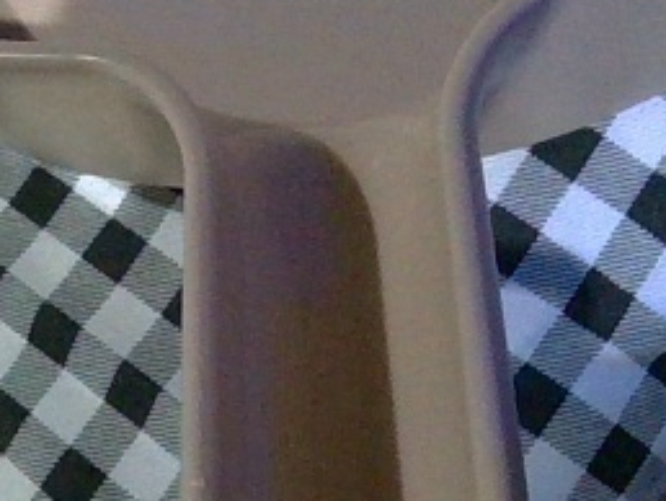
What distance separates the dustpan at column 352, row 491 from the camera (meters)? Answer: approximately 0.094 m
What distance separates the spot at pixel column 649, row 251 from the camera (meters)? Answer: approximately 0.185 m
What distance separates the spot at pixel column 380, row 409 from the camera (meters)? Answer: approximately 0.097 m
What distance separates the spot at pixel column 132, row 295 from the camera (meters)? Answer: approximately 0.193 m
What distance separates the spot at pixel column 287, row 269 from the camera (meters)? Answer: approximately 0.104 m
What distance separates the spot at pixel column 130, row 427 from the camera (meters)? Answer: approximately 0.185 m
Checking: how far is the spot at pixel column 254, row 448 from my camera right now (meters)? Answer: approximately 0.089 m
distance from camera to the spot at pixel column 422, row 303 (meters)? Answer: approximately 0.095 m
